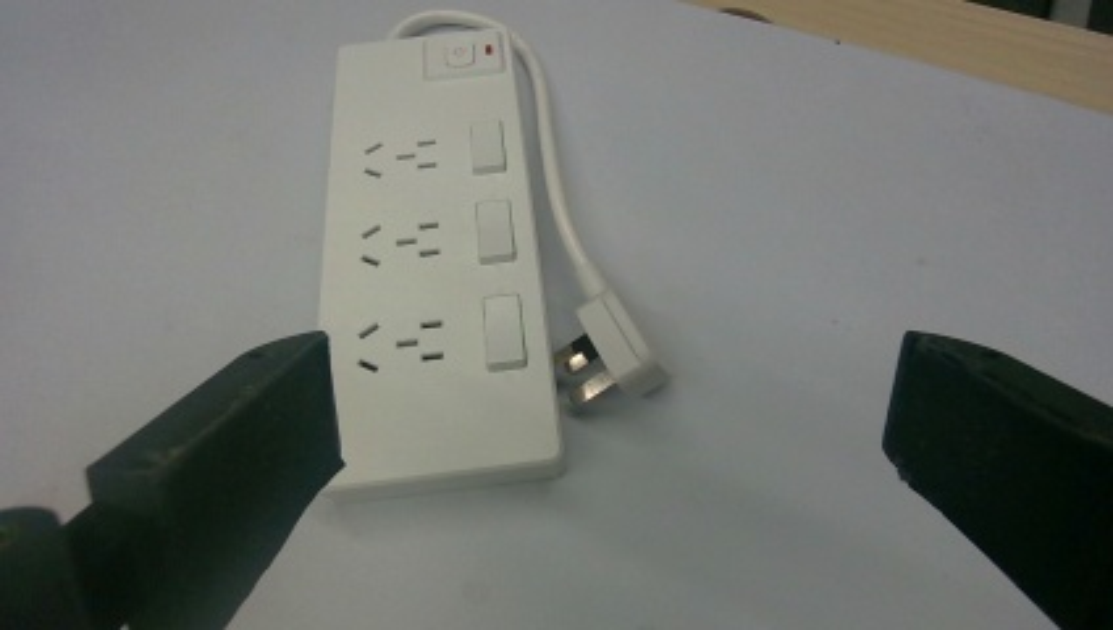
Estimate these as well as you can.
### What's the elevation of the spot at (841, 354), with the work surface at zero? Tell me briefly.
The spot at (841, 354) is 0 mm above the work surface.

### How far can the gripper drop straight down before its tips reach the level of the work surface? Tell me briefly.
The fingertips are 110 mm off the work surface.

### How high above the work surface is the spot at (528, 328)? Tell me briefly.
The spot at (528, 328) is 25 mm above the work surface.

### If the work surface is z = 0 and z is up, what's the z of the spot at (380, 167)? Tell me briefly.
Measured up from the work surface, the spot at (380, 167) is at 24 mm.

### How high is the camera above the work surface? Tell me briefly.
The lens's height over the work surface is 214 mm.

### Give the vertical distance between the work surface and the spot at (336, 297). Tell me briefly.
Relative to the work surface, the height of the spot at (336, 297) is 24 mm.

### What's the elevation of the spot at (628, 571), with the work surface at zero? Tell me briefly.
Measured up from the work surface, the spot at (628, 571) is at 0 mm.

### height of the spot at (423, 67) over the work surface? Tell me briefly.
Relative to the work surface, the height of the spot at (423, 67) is 24 mm.

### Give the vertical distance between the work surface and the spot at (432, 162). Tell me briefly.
The spot at (432, 162) is 24 mm above the work surface.

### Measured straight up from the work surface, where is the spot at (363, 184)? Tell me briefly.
The spot at (363, 184) is 24 mm above the work surface.

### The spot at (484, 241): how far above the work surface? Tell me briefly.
Measured up from the work surface, the spot at (484, 241) is at 26 mm.

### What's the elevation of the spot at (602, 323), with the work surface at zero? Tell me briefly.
Measured up from the work surface, the spot at (602, 323) is at 32 mm.

